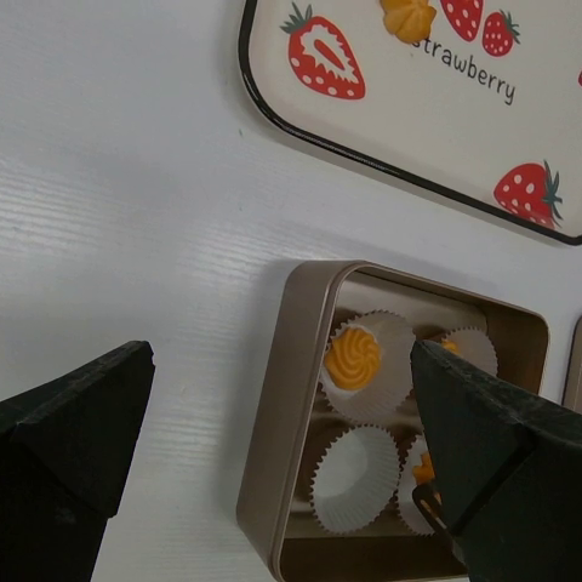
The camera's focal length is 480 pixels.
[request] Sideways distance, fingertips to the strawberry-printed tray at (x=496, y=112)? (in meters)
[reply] 0.161 m to the right
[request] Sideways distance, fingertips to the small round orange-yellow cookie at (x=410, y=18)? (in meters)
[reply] 0.083 m to the right
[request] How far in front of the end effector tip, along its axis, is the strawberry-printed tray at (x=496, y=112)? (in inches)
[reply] Roughly 10.3 in
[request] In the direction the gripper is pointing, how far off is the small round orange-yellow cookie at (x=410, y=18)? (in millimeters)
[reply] Roughly 271 mm
